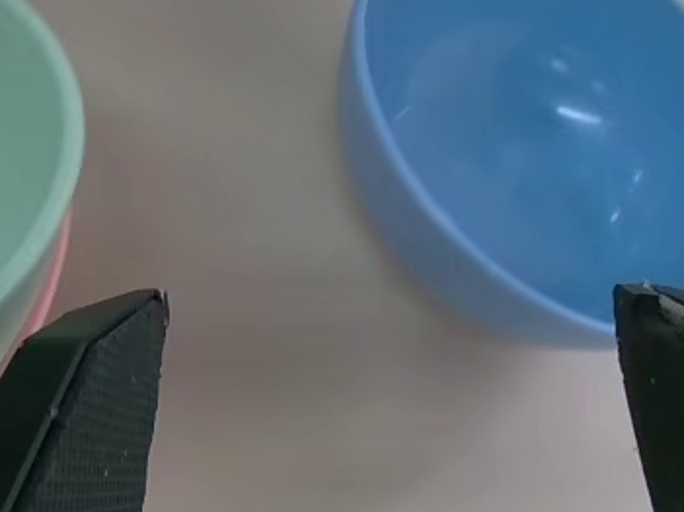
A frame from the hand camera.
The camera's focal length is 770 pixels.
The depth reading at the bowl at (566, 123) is 0.260 meters.
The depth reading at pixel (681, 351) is 0.085 meters.
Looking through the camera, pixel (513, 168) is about 0.255 meters away.
